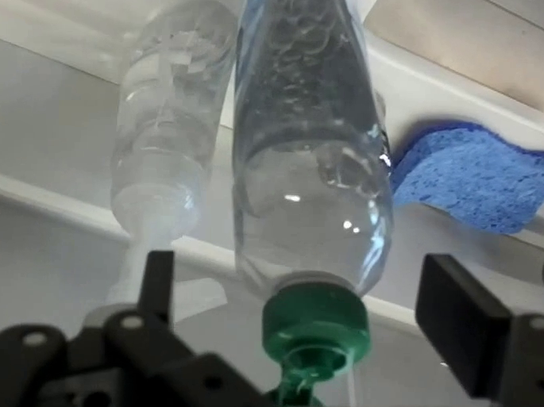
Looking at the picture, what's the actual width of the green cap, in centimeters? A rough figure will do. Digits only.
3
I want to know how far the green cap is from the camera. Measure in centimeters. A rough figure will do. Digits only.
16
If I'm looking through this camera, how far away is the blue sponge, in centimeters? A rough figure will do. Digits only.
38
